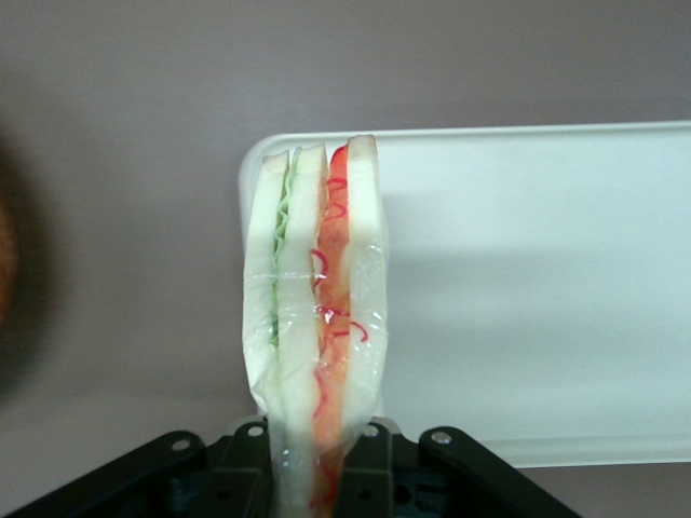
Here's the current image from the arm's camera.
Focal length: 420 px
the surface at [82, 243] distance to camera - 31.1 centimetres.
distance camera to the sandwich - 13.5 centimetres.
